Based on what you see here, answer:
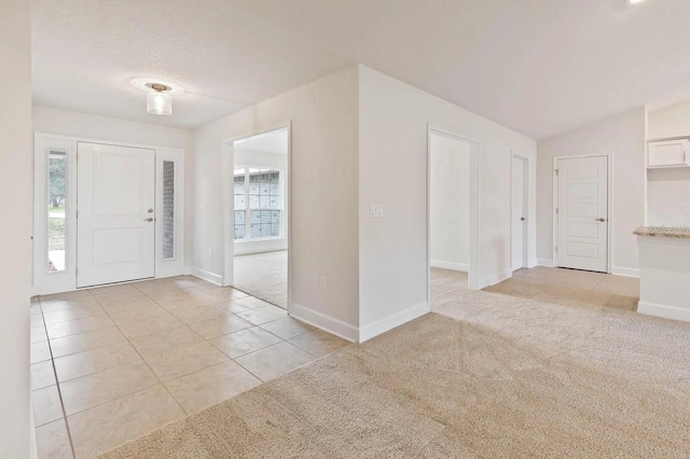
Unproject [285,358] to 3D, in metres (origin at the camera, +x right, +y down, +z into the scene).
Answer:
(-0.48, 1.03, 2.71)

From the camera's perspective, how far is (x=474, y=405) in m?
2.05

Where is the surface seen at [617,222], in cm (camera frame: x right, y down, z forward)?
(469, -12, 585)

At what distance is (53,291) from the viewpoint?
4609 mm

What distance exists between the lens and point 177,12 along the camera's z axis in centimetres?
224

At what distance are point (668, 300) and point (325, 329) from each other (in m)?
3.65

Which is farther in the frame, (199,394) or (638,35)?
(638,35)

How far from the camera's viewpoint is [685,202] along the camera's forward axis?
220 inches

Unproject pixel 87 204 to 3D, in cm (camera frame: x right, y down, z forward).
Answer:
(-368, -36, 485)

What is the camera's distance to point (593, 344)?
2.97 meters

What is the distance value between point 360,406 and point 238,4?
2.61 metres

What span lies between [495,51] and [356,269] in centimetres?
228

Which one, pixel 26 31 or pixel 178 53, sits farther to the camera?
pixel 178 53

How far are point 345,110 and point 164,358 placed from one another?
2.58 meters

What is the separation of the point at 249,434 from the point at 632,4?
13.2 ft

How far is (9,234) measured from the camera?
1232 mm

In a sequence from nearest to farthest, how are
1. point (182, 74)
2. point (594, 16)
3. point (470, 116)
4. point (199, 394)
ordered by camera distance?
1. point (199, 394)
2. point (594, 16)
3. point (182, 74)
4. point (470, 116)

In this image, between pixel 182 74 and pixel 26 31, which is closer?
pixel 26 31

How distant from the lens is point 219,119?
16.4 ft

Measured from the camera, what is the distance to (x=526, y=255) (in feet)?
21.5

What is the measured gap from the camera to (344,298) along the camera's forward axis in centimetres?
312

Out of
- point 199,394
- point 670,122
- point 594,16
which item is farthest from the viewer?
point 670,122

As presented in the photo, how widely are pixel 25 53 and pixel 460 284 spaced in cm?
503
